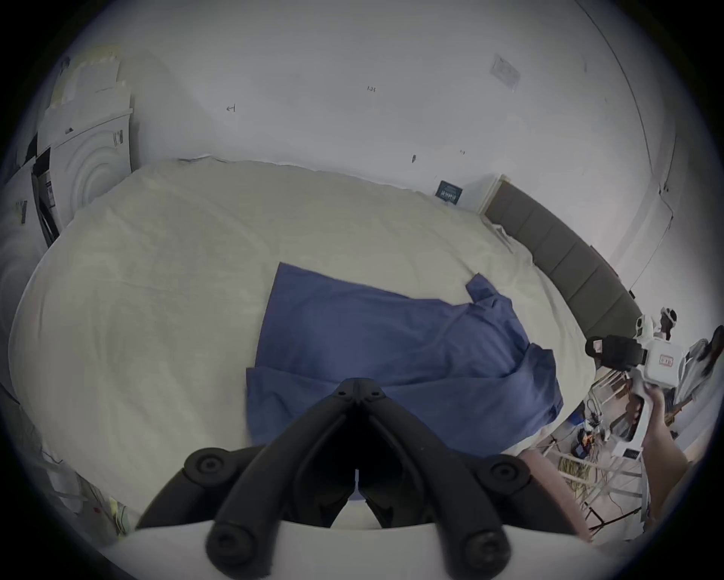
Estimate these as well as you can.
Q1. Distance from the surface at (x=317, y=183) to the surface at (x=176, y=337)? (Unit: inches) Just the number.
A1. 27.1

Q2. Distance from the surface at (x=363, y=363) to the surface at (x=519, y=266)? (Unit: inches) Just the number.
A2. 33.2

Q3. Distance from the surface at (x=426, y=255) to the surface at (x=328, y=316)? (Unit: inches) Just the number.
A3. 14.1

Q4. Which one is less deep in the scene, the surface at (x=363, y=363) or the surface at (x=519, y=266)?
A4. surface at (x=363, y=363)

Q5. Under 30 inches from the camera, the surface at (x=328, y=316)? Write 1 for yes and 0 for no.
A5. 1

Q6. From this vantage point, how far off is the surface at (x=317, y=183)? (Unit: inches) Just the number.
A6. 28.3

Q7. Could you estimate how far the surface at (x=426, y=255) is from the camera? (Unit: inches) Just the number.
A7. 22.2

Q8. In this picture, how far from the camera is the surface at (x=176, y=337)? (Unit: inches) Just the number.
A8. 8.6

